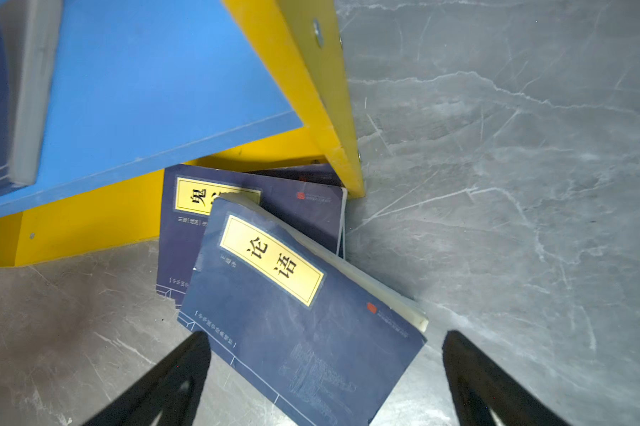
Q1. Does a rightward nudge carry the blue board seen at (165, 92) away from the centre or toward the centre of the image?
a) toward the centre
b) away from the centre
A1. a

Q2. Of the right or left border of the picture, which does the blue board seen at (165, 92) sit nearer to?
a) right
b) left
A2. b

